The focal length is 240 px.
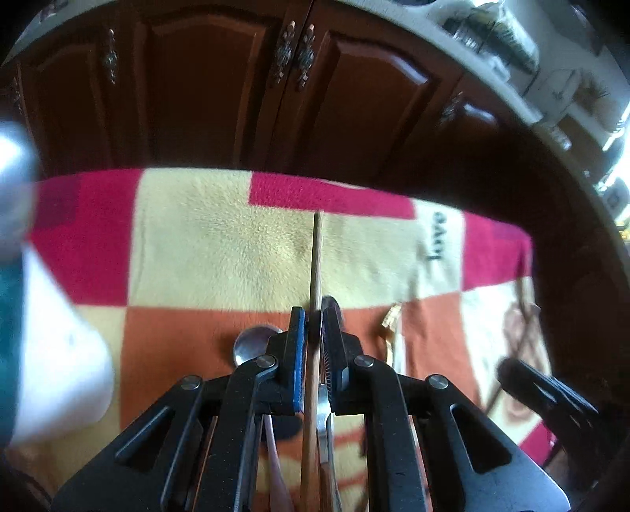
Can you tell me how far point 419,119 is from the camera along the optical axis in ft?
1.740

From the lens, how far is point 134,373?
0.130m

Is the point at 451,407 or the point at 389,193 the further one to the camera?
the point at 389,193

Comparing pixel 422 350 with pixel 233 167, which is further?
pixel 233 167

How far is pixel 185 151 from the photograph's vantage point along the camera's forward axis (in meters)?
0.535

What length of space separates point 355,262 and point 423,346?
11.1 cm

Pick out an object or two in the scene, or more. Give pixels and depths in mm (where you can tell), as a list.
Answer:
- checked cloth [221, 244]: 180 mm
- steel spoon [256, 343]: 161 mm
- wooden chopstick [317, 256]
- white cup [59, 355]

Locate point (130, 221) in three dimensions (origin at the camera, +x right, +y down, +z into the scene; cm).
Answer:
(-14.4, -2.9, 15.2)

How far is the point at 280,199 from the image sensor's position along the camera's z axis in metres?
0.191

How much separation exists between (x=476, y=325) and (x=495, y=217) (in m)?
0.689

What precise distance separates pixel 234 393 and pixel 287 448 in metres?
0.120

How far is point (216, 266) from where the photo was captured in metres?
0.179

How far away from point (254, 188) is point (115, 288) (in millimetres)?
143

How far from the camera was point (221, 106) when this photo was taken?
0.454 metres

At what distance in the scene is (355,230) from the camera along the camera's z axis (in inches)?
8.38

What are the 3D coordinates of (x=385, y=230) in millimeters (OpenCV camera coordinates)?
(70, -26, 222)

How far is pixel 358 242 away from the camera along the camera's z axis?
21.5cm

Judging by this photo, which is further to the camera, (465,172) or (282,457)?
(465,172)
